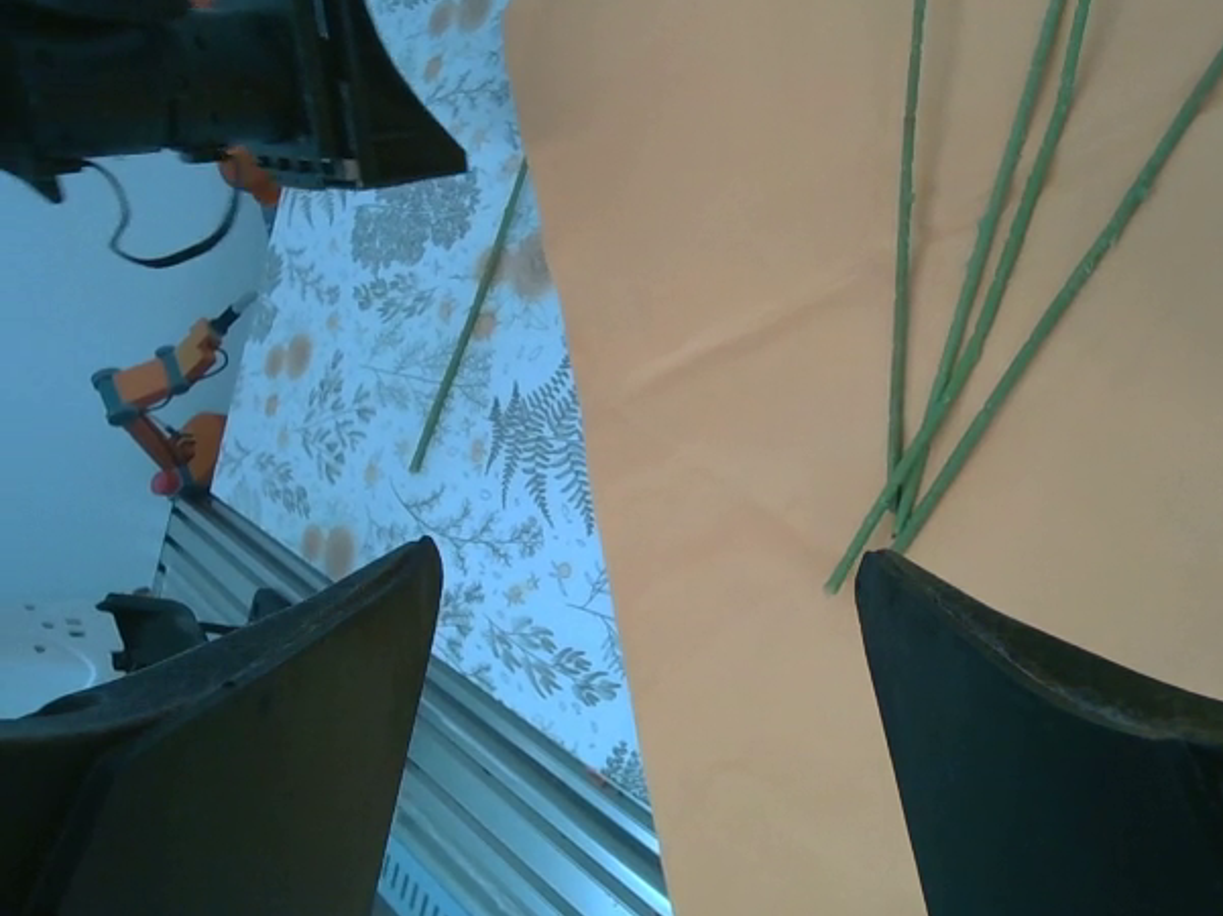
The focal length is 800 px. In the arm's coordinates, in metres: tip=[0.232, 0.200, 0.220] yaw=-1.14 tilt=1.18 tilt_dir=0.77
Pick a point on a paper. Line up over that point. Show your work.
Paper: at (713, 119)
Where the gripper would land: (986, 590)
Offset right in the image ≈ -0.118 m
Offset up in the image ≈ 0.244 m
Image right, in the arm's axes = (cos(yaw), sin(yaw)) = (cos(-1.14), sin(-1.14)) = (0.418, -0.909)
Image up, in the arm's axes = (-sin(yaw), cos(yaw)) = (0.909, 0.418)
Move = offset right * image right + offset up * image up = -0.118 * (0.418, -0.909) + 0.244 * (0.909, 0.418) = (0.172, 0.209) m
Target = tip + move = (0.232, 0.200) + (0.172, 0.209) = (0.404, 0.409) m
Distance to move = sqrt(0.172^2 + 0.209^2) = 0.271 m
Lined up to begin with (within 0.02 m)? 0.271 >= 0.02, so no
